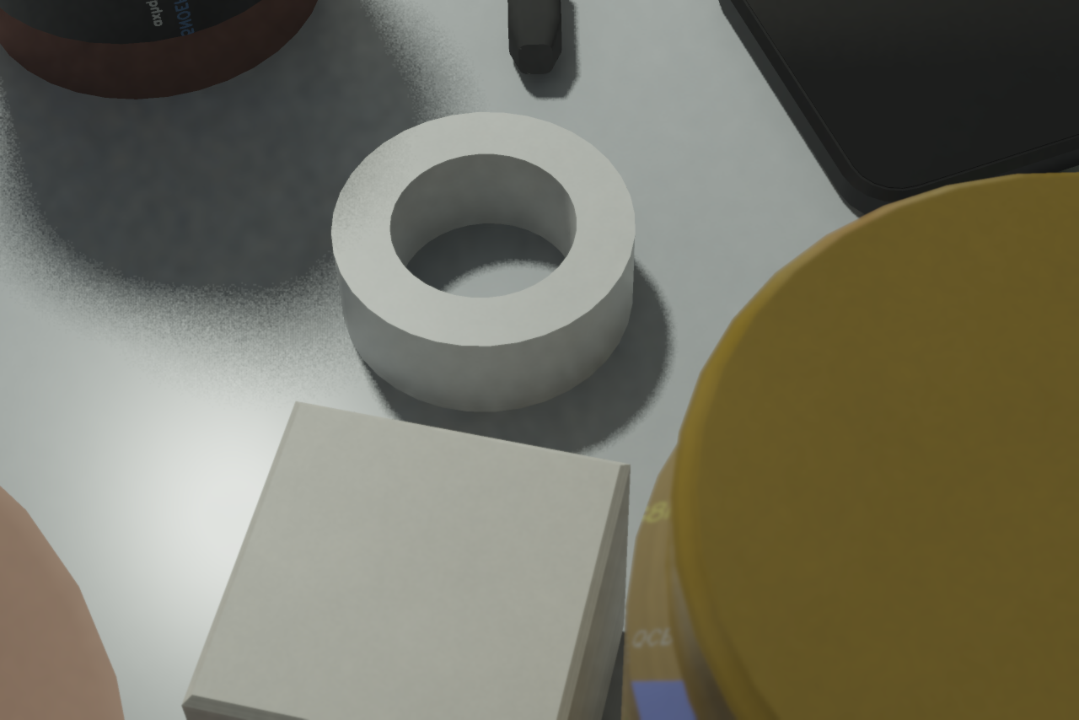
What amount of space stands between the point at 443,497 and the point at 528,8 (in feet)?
0.450

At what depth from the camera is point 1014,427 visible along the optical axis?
6.22 inches

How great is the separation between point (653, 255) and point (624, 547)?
84mm

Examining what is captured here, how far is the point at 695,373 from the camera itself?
1.112 feet

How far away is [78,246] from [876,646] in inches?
9.51

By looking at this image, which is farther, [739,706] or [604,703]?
[604,703]

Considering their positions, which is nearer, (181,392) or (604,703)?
(604,703)

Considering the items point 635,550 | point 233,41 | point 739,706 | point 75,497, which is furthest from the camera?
point 233,41

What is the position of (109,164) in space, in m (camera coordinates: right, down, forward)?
(-0.081, -0.037, 0.370)

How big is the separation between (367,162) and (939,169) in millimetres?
103

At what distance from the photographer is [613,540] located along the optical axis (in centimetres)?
26.7

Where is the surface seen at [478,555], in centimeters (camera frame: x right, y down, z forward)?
(-0.8, 2.6, 26.2)

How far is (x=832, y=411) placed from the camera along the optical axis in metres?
0.159

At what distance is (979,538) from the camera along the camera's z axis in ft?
0.499

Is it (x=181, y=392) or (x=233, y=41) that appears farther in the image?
(x=233, y=41)

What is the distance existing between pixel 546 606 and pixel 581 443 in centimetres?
7.6

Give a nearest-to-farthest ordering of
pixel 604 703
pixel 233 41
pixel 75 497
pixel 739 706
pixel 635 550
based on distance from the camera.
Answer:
pixel 739 706, pixel 635 550, pixel 604 703, pixel 75 497, pixel 233 41

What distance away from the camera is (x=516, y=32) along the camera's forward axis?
1.224 feet

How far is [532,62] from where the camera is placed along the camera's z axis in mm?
376

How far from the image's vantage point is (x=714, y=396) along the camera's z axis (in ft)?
0.526

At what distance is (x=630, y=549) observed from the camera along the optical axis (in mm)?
319

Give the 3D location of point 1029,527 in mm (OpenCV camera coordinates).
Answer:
(38, 13, 153)
